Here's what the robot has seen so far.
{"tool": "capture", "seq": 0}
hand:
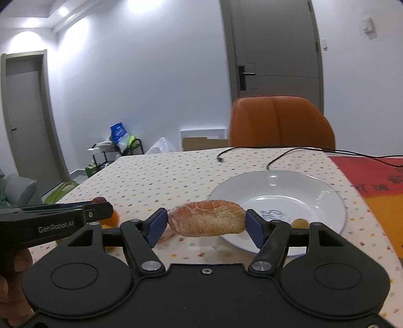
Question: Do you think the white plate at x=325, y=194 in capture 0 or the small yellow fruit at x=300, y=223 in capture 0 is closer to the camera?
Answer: the small yellow fruit

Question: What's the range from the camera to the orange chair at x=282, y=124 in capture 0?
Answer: 27.7 inches

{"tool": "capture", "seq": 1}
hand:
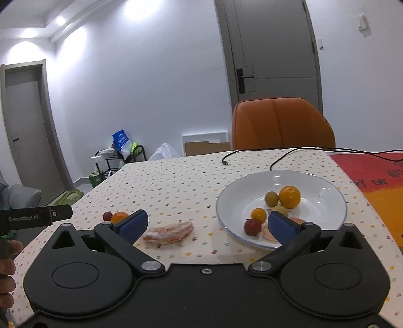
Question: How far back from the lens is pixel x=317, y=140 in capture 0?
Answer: 26.4 inches

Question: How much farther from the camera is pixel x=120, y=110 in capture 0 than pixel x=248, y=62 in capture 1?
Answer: 15.8 inches

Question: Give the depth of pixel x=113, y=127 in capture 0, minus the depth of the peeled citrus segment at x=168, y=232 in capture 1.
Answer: 58.0 inches

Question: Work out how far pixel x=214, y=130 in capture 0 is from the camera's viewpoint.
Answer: 68.9 inches

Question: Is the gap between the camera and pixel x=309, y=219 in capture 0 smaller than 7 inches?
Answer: no

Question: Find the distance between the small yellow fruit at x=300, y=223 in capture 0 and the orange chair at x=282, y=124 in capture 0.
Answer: 22.7 inches

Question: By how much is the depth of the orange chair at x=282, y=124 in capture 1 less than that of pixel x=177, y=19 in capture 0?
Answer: 26.2 inches

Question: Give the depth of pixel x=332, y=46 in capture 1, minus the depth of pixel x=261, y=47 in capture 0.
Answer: -15.4 inches

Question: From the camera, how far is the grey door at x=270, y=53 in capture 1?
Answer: 55.1 inches

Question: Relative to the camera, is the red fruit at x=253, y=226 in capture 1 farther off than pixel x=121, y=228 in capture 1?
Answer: yes

